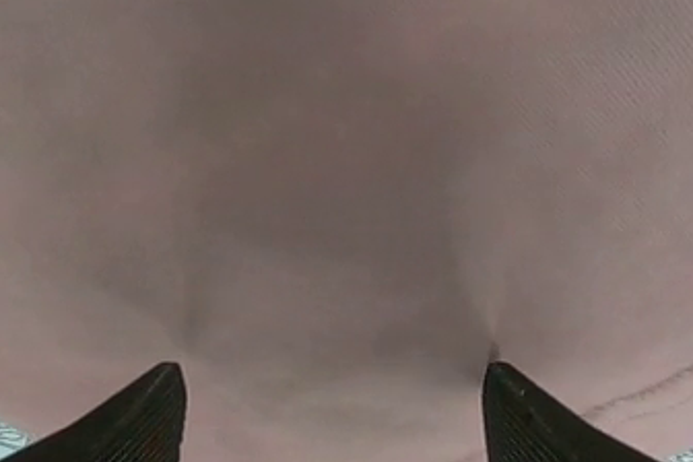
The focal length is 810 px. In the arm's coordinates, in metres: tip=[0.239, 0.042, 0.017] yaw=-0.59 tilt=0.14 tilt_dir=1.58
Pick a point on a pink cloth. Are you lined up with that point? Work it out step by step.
Pink cloth: at (318, 87)
Where the gripper would land: (335, 343)
Offset right in the picture: about -0.002 m
Offset up in the picture: about 0.055 m
Picture right, in the arm's axes = (cos(yaw), sin(yaw)) = (cos(-0.59), sin(-0.59)) = (0.831, -0.556)
Picture up, in the arm's axes = (-sin(yaw), cos(yaw)) = (0.556, 0.831)
Move = offset right * picture right + offset up * picture up = -0.002 * (0.831, -0.556) + 0.055 * (0.556, 0.831) = (0.029, 0.047) m
New position = tip + move = (0.239, 0.042) + (0.029, 0.047) = (0.268, 0.089) m
Distance to move = sqrt(0.029^2 + 0.047^2) = 0.055 m
Lined up (within 0.02 m)? 0.055 >= 0.02, so no
